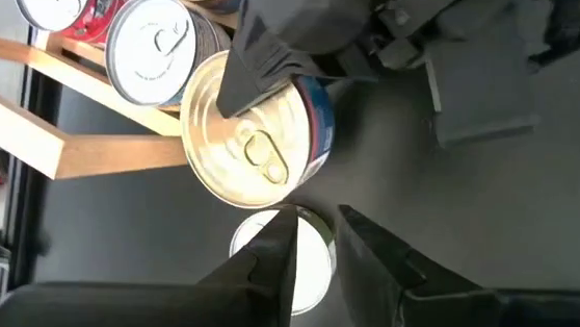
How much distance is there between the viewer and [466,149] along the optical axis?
0.248m

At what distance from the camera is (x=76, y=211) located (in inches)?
14.70

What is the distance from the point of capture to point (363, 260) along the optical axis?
0.073 m

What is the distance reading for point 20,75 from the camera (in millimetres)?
353

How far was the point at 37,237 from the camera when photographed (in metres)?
0.398

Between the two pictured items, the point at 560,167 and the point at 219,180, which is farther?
the point at 560,167

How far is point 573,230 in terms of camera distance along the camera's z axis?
230 millimetres

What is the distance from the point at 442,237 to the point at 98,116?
0.349m

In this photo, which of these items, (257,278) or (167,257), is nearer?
(257,278)

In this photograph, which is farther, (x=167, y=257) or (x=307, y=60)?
(x=167, y=257)

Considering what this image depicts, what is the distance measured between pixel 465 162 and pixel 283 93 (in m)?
0.159

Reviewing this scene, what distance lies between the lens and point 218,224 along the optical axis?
0.316 metres

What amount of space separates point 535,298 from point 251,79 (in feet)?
0.463

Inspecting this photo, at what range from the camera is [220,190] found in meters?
0.192

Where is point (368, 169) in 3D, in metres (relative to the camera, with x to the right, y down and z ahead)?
(0.062, 0.005, 0.271)

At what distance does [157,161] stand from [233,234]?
12.7 centimetres

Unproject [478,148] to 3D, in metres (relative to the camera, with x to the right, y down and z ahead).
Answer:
(0.136, -0.011, 0.245)
